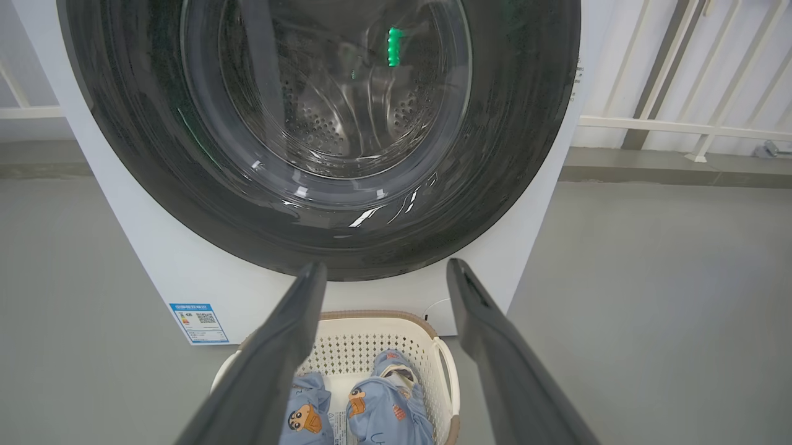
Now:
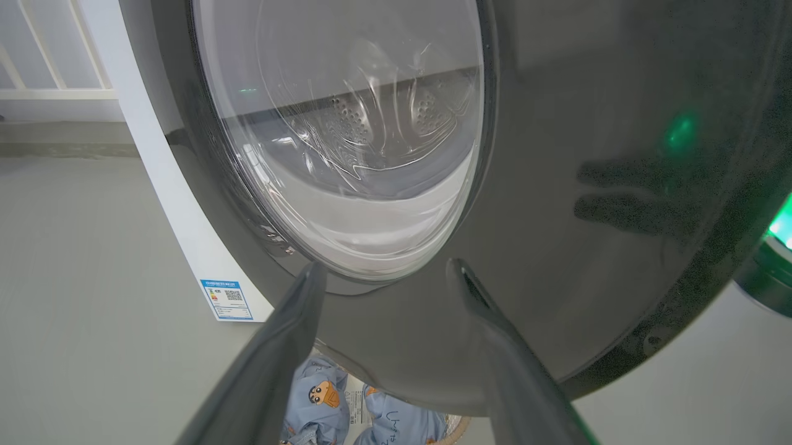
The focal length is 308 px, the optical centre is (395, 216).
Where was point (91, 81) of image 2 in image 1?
[55, 98]
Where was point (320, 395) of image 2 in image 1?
[301, 421]
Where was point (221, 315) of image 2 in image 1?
[195, 339]
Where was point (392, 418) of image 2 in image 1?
[377, 441]
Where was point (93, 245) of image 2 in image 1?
[59, 271]
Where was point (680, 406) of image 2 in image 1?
[670, 403]
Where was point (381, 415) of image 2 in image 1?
[365, 438]
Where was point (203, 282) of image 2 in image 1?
[172, 305]
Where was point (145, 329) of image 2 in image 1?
[114, 359]
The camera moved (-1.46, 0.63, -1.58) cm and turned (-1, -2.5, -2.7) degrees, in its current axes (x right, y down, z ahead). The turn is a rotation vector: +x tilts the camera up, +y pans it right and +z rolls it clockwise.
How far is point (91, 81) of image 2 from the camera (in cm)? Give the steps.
Match in image 1: (55, 98)
Lens distortion: too large to triangulate
Depth by eye ≈ 105.7 cm
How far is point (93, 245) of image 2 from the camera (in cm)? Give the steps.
Match in image 1: (59, 271)
Lens distortion: too large to triangulate
Depth by eye ≈ 73.7 cm
